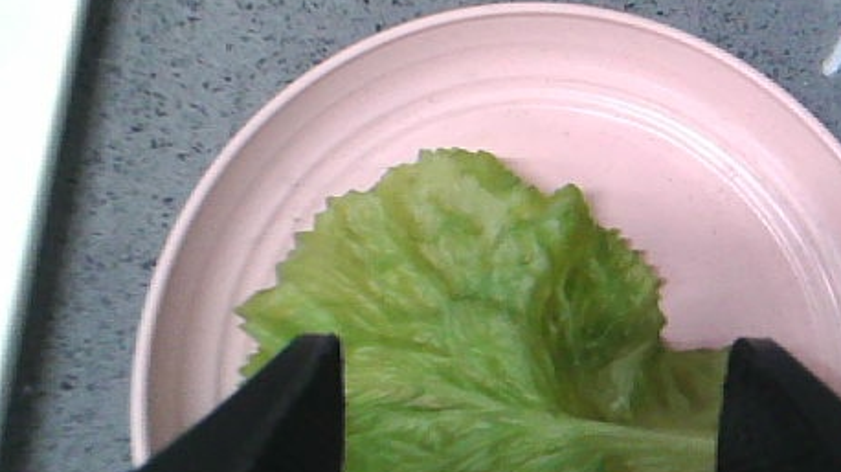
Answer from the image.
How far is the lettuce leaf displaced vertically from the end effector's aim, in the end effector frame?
6.9 cm down
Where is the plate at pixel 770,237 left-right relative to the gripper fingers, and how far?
6.6 cm right
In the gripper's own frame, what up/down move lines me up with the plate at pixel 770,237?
3.6 cm down
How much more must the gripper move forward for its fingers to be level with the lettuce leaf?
8.7 cm
